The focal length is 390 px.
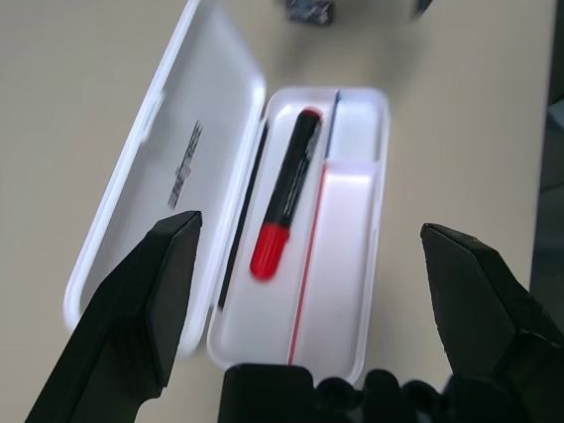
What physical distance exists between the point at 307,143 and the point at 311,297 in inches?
4.06

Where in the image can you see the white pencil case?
(341, 359)

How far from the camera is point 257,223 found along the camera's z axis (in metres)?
0.25

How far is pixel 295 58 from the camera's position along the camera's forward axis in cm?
31.8

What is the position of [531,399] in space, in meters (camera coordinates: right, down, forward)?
(0.048, 0.036, 0.074)

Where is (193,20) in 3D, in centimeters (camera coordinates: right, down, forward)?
(-4.9, -10.7, 21.8)

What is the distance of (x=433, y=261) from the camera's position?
0.12 metres

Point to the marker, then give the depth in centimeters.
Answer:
(288,180), 25.1 centimeters

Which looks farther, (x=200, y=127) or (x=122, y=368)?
(x=200, y=127)

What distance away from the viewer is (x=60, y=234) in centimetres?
28.5

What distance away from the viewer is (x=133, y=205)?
0.605ft

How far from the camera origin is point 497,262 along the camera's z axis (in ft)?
0.31

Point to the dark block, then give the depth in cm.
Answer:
(310, 10), 32.0 cm

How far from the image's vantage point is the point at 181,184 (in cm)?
21.7

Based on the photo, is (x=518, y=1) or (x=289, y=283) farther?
(x=518, y=1)

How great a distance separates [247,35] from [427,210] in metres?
0.22

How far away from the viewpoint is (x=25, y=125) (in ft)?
1.15

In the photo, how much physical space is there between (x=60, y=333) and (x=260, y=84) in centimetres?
21.5

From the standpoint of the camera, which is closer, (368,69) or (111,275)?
(111,275)

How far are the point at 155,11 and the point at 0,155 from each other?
0.647 ft
